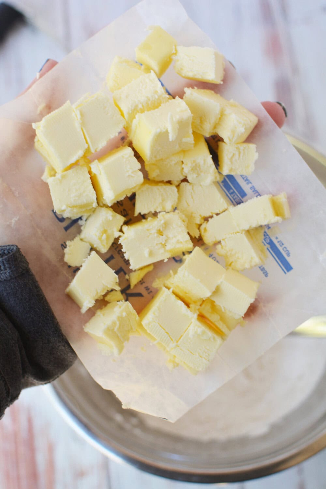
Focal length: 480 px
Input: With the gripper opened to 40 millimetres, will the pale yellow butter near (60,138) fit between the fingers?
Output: Yes
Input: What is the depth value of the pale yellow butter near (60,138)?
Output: About 242 millimetres
